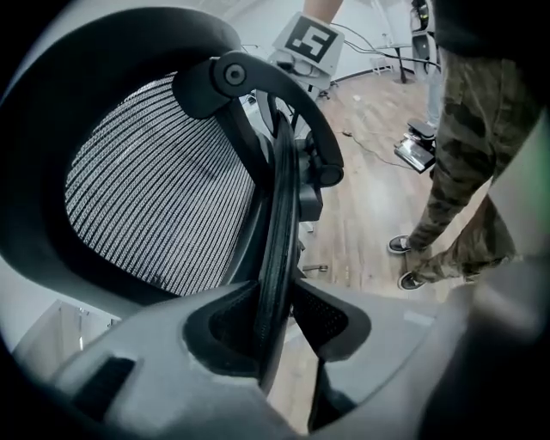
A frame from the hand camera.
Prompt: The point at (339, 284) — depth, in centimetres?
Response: 75.7 cm

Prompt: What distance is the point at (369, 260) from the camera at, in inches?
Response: 28.1 in

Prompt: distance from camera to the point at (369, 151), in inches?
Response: 39.6 in

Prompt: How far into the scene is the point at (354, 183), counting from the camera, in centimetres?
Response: 98.4 cm

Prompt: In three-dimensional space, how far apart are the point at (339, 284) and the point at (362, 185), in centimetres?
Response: 79.0 cm

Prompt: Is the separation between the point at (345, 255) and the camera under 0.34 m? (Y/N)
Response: N

